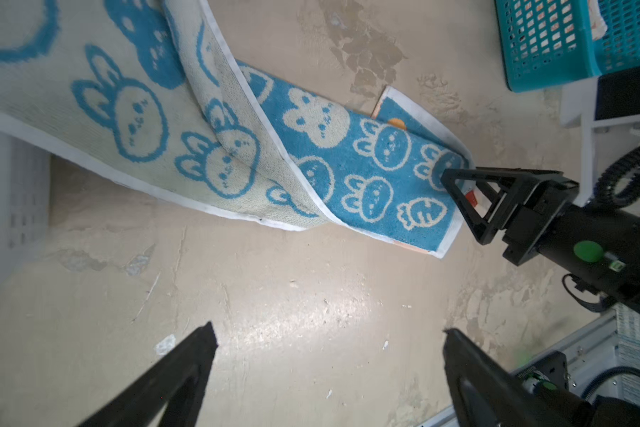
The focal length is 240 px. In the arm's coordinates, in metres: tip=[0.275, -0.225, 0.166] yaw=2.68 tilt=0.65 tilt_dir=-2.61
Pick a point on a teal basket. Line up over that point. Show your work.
Teal basket: pixel (551, 51)
Spot straight below the gripper: (267, 272)
Gap right in the picture ≈ 0.341 m
Gap up in the picture ≈ 0.247 m
Picture right, in the arm's axes = (cos(yaw), sin(yaw)) = (cos(2.68), sin(2.68)) = (-0.895, 0.445)
Picture up, in the arm's axes = (-sin(yaw), cos(yaw)) = (-0.445, -0.895)
Move = gap right × picture right + gap up × picture up = 0.341 × (-0.895, 0.445) + 0.247 × (-0.445, -0.895) = (-0.415, -0.069) m
Target = tip + move = (0.275, -0.225) + (-0.415, -0.069) = (-0.140, -0.294) m
Distance to move = √((-0.415)² + (-0.069)²) = 0.421 m
Lined up before moving (within 0.02 m)? 0.421 ≥ 0.02, so no
